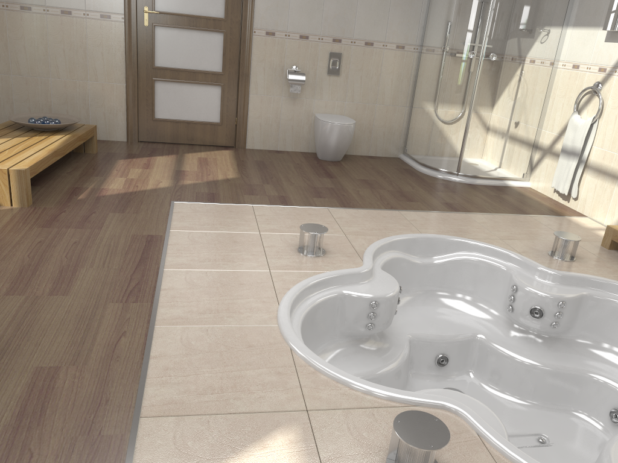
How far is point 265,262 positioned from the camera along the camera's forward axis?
264 cm

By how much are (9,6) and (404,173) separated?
11.5 feet

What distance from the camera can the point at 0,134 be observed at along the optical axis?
367cm

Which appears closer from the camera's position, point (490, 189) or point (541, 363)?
point (541, 363)

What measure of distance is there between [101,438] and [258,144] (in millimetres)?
3858

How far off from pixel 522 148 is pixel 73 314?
3885mm

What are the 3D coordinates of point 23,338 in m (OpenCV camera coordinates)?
(-0.98, 0.37, 1.84)

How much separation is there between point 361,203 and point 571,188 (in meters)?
1.72

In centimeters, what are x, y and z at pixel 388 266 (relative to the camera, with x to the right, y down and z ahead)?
(45, 20, 302)

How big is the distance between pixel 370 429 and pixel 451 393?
425 millimetres

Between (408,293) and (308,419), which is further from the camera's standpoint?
(408,293)

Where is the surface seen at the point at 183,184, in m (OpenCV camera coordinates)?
(-0.88, -0.33, 3.75)

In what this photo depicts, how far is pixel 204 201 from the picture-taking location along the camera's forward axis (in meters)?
3.44

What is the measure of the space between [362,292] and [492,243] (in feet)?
3.66

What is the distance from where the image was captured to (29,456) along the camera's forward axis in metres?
1.37

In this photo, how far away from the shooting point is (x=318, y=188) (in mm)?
3983

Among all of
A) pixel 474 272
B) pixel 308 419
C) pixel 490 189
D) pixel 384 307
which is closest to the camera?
pixel 308 419

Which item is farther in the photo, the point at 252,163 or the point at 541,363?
the point at 252,163

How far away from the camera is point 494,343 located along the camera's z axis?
2.91 m

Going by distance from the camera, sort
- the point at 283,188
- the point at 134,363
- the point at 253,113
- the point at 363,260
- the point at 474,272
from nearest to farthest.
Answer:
the point at 134,363, the point at 363,260, the point at 474,272, the point at 283,188, the point at 253,113

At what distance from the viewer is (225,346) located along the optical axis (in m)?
1.92

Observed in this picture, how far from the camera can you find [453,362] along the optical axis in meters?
2.96

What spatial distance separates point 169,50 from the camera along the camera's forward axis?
4642 mm
